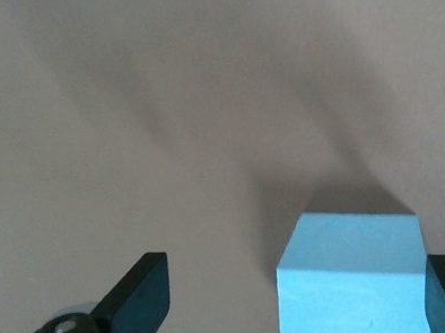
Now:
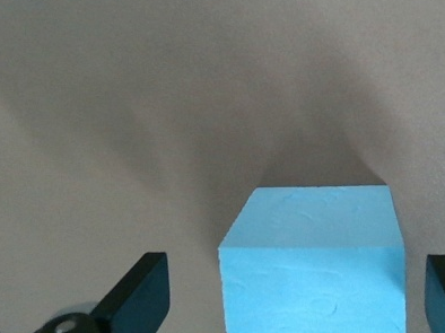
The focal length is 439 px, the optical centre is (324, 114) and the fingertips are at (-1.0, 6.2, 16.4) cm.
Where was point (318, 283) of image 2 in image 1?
[358, 301]
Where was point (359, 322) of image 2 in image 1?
out of view
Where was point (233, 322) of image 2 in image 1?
[286, 330]
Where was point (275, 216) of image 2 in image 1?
[321, 241]
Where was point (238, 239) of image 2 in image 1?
[291, 261]
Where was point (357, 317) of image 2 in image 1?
[389, 331]
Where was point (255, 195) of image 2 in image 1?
[302, 220]
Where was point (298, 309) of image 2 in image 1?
[340, 322]
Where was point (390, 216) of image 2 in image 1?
[418, 244]
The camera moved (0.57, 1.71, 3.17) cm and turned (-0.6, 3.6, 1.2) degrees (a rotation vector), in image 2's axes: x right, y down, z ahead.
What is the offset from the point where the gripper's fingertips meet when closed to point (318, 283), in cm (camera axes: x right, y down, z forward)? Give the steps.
Match in image 1: (358, 301)
Lens distortion: small
Corrected for the turn = (358, 301) rotated by (0.6, -3.6, -1.2) degrees = (334, 295)
Parallax in x = 334 - 318 = 16 px
Pixels from centre = 334 - 324 = 10 px
Depth = (focal length * move right - pixels from centre * move ahead) / parallax = (439 * 0.57 - 10 * 3.17) / 16 = (250.23 - 31.7) / 16 = 218.53 / 16 = 13.7 cm
Right of the camera = (x - centre x) * depth / focal length = (318 - 324) * 13.7 / 439 = -0.2 cm
Down from the camera = (y - centre y) * depth / focal length = (283 - 114) * 13.7 / 439 = 5.3 cm
Offset = (right, down, depth) - fingertips = (-0.2, 5.3, 13.7) - (-1.0, 6.2, 16.4) = (0.8, -0.9, -2.7) cm
Between the fingers? maybe
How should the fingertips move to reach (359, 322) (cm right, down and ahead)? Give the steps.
Match in image 1: out of view, so can't triangulate
Estimated depth: about 14.5 cm
Right of the camera = (x - centre x) * depth / focal length = (359 - 324) * 14.5 / 439 = 1.2 cm
Down from the camera = (y - centre y) * depth / focal length = (322 - 114) * 14.5 / 439 = 6.9 cm
Offset = (right, down, depth) - fingertips = (1.2, 6.9, 14.5) - (-1.0, 6.2, 16.4) = (2.2, 0.7, -1.9) cm
Between the fingers? maybe
